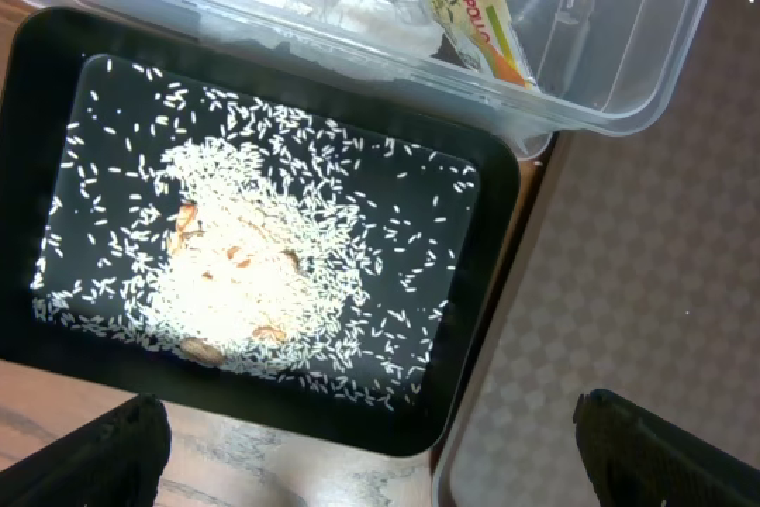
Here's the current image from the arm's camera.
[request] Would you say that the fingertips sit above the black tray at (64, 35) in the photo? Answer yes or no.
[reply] No
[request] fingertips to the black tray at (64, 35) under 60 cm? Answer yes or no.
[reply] Yes
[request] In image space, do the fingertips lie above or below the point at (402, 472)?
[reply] Above
